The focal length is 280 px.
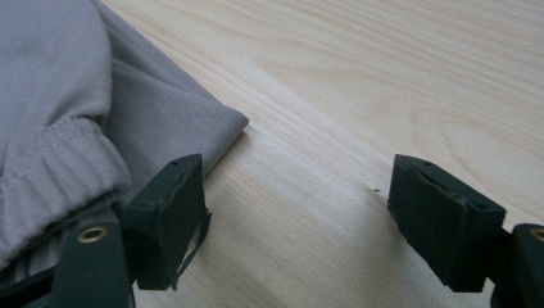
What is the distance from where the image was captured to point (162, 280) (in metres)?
0.065

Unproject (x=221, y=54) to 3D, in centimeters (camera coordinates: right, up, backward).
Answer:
(-2.7, 5.4, -15.0)

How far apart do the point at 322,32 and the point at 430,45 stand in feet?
0.198

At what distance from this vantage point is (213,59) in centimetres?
14.8

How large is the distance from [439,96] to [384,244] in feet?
0.268

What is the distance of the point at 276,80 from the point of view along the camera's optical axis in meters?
0.141

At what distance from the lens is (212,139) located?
10.5 centimetres

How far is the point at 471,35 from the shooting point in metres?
0.159

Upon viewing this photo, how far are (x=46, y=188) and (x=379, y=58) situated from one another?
0.154 metres

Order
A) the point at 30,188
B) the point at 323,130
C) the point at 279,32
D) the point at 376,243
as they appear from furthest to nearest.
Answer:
the point at 279,32, the point at 323,130, the point at 376,243, the point at 30,188

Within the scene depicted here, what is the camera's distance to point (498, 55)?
15.0 centimetres

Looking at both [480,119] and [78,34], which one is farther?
[480,119]

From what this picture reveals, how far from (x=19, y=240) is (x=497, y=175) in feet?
0.554

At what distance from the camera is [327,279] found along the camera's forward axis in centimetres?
9.6

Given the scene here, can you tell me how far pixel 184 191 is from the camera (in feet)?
0.249

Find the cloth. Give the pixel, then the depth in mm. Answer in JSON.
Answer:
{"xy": [58, 77], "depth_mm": 98}

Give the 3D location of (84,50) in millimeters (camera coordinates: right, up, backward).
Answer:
(-69, 38, -101)

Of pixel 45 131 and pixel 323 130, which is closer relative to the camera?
pixel 45 131
